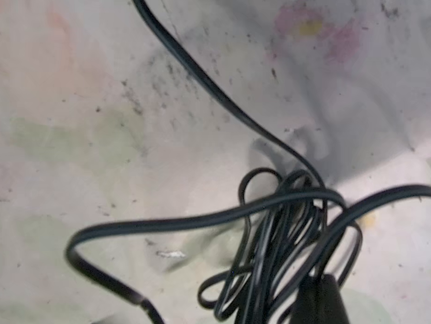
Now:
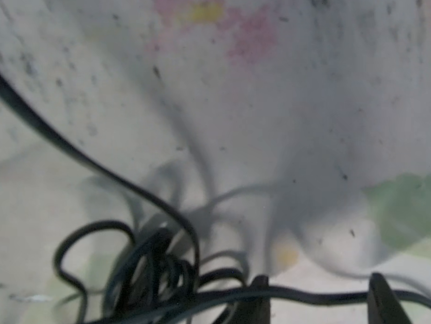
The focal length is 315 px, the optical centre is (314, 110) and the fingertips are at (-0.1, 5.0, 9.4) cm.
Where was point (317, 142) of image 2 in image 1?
[390, 121]
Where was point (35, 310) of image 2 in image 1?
[172, 265]
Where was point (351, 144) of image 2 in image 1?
[417, 121]
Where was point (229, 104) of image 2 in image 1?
[324, 94]
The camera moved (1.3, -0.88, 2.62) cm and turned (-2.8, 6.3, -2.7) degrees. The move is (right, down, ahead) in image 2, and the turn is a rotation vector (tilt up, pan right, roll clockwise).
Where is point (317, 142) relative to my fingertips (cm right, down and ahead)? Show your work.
In image 1: (390, 121)
Lens distortion: small
Without the rotation = (390, 121) rotated by (2.8, -6.3, 2.7) degrees = (354, 108)
Shift in x = 354 - 317 = 37 px
Pixels from centre = 354 - 314 = 40 px
Depth = (focal length * move right - pixels from centre * move ahead) / shift = (315 * 1.3 - 40 * 2.62) / 37 = (409.5 - 104.8) / 37 = 304.7 / 37 = 8.2 cm
Right of the camera = (x - centre x) * depth / focal length = (317 - 314) * 8.2 / 315 = 0.1 cm
Down from the camera = (y - centre y) * depth / focal length = (142 - 110) * 8.2 / 315 = 0.8 cm
From the fingertips = (right, down, depth) - fingertips = (0.1, 0.8, 8.2) - (-0.1, 5.0, 9.4) = (0.2, -4.2, -1.2) cm
Between the fingers? no
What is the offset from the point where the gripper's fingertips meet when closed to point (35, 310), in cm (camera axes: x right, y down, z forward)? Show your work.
In image 1: (172, 265)
Lens distortion: small
Without the rotation = (172, 265) rotated by (2.8, -6.3, 2.7) degrees = (125, 247)
Shift in x = 125 - 35 = 90 px
Pixels from centre = 125 - 314 = -189 px
Depth = (focal length * move right - pixels from centre * move ahead) / shift = (315 * 1.3 - (-189) * 2.62) / 90 = (409.5 - (-495.18)) / 90 = 904.68 / 90 = 10.1 cm
Right of the camera ~ -9.0 cm
Down from the camera ~ 6.0 cm
From the fingertips = (right, down, depth) - fingertips = (-9.0, 6.0, 10.1) - (-0.1, 5.0, 9.4) = (-8.9, 1.0, 0.7) cm
Between the fingers? no
